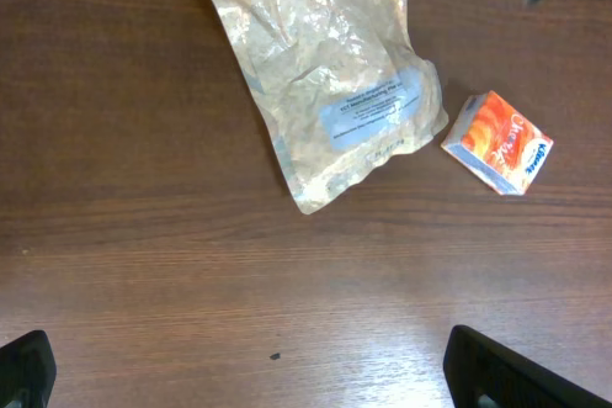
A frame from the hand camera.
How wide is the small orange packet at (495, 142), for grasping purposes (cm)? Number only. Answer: 7.6
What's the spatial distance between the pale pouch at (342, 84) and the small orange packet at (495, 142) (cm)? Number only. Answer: 13.2
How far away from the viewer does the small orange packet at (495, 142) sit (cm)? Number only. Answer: 30.9
